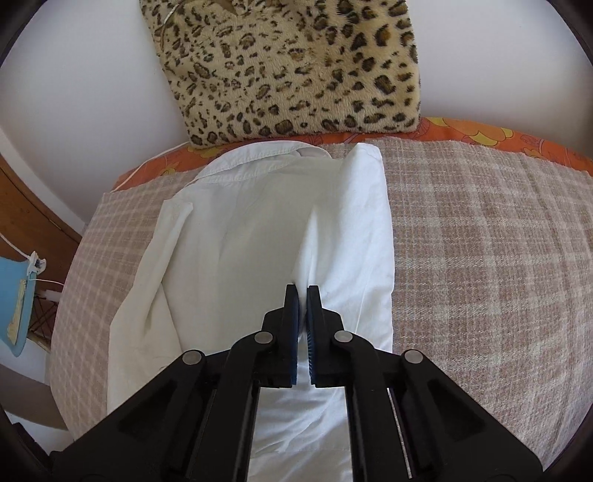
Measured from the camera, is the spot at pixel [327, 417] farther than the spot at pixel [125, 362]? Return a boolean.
false
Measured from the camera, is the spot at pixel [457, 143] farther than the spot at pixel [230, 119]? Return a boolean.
false
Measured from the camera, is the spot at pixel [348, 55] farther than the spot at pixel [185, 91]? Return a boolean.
false
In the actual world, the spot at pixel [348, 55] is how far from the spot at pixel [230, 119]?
189 millimeters
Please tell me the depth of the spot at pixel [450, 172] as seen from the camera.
190 millimeters
